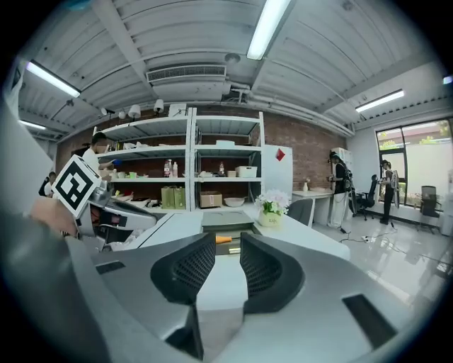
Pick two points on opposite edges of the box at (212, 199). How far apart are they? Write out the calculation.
Actual span ≈ 28.5 cm
Edge pixels: (199, 199), (221, 199)
Apparent span = 221 − 199 = 22 px
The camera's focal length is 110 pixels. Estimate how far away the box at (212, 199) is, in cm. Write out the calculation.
Distance = focal length × actual span ÷ apparent span = 110 × 28.5 ÷ 22 = 142.5 cm
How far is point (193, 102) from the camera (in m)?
1.721
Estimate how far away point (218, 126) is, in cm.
160.0
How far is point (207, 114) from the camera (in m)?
1.909
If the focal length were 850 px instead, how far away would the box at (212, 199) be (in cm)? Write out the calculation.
Distance = focal length × actual span ÷ apparent span = 850 × 28.5 ÷ 22 = 1101.1 cm
